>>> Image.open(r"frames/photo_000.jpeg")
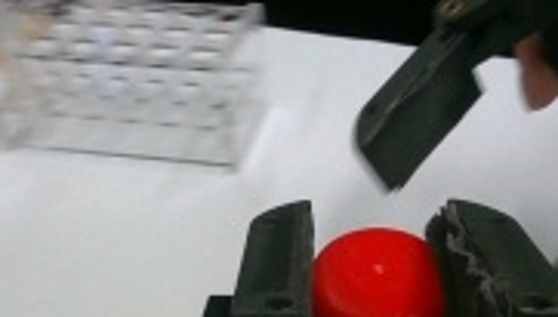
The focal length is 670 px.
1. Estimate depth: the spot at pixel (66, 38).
0.409 metres.
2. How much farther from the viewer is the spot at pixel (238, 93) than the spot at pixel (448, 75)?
0.220 metres.
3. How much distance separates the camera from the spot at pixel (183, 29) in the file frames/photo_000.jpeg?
0.412 metres.
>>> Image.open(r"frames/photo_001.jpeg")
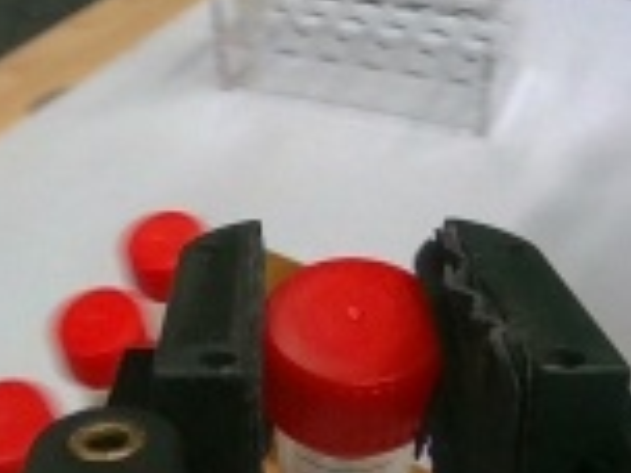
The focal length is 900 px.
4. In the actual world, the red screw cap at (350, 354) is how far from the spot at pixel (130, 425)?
0.025 metres.
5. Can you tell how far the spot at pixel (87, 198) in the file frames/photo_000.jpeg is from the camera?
0.396 metres.
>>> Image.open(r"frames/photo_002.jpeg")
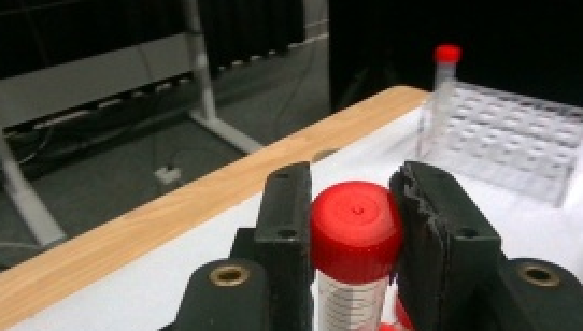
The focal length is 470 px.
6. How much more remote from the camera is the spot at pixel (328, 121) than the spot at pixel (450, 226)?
0.588 metres.
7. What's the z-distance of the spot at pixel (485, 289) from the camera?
0.073 metres.
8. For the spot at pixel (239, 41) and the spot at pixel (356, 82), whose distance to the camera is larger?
The spot at pixel (239, 41).
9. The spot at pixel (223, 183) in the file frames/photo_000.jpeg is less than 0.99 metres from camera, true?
Yes.
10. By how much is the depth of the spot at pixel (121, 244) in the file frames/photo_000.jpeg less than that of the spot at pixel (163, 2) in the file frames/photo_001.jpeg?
0.303 metres.
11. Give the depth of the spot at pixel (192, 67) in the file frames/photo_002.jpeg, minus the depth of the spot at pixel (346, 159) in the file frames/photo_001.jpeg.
1.415 metres.
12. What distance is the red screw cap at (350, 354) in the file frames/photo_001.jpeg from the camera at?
0.088 metres.
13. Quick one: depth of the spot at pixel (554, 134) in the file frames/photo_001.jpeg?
0.476 metres.
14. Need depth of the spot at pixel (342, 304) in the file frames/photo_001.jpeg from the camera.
0.093 metres.
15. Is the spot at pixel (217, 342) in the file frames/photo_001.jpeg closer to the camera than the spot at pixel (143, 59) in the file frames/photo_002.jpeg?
Yes.
